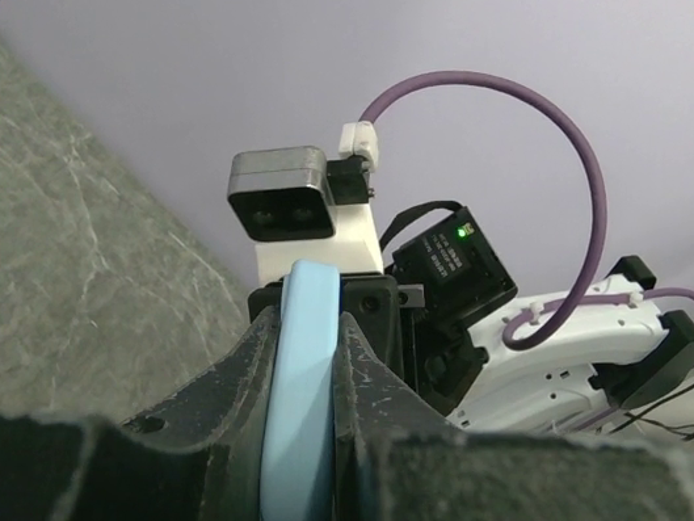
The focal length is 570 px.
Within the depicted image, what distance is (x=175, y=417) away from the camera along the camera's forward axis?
78 millimetres

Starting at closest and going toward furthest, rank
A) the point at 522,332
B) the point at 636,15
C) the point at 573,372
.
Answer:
the point at 522,332 → the point at 573,372 → the point at 636,15

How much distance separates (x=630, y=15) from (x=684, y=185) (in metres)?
0.236

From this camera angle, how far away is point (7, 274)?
534 mm

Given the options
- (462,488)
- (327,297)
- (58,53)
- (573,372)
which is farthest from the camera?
(58,53)

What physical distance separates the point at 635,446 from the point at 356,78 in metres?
0.741

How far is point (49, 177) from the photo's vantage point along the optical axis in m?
0.662

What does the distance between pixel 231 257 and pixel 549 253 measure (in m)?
0.454

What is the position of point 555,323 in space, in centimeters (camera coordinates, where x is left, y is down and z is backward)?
(-14.9, 4.5, -40.7)

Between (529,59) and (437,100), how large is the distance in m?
0.122

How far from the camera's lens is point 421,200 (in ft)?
2.541

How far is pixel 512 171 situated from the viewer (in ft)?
2.436

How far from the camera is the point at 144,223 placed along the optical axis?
2.449 feet

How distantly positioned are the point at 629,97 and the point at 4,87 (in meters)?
0.793

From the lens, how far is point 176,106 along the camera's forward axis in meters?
0.785

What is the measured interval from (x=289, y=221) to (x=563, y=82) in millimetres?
591

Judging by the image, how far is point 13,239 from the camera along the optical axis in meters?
0.566

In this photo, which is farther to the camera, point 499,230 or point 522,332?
point 499,230

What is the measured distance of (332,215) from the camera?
0.251m

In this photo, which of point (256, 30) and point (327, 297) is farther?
point (256, 30)

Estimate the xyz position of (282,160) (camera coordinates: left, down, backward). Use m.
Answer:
(0.027, -0.042, -0.239)

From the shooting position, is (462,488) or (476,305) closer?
(462,488)

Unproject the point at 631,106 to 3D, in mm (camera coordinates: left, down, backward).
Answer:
(-362, -196, -722)
